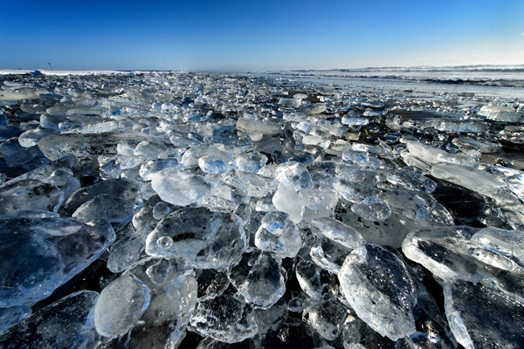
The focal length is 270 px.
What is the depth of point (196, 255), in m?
0.539
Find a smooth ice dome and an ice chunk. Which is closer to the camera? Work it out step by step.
Smooth ice dome: pixel (379, 290), depth ≈ 48.1 cm
Ice chunk: pixel (199, 238), depth ≈ 55.6 cm
Depths: 48.1 < 55.6
Closer to the camera: smooth ice dome
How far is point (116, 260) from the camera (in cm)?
54.6
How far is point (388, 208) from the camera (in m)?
0.723
